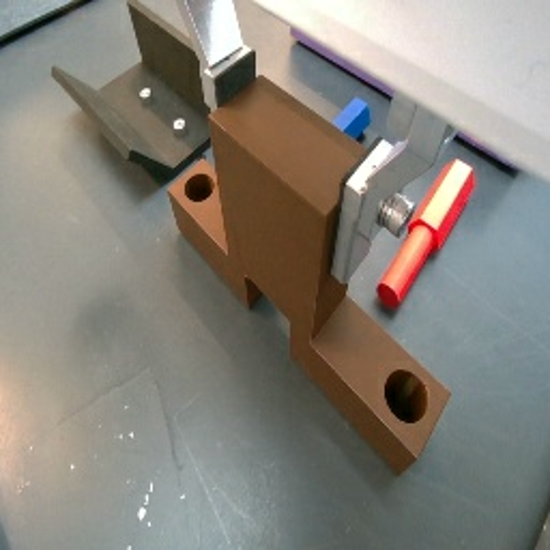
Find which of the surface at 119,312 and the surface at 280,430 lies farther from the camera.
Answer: surface at 119,312
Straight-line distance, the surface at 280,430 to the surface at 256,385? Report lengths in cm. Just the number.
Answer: 2.3
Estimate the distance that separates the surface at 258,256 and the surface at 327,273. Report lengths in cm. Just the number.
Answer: 3.7
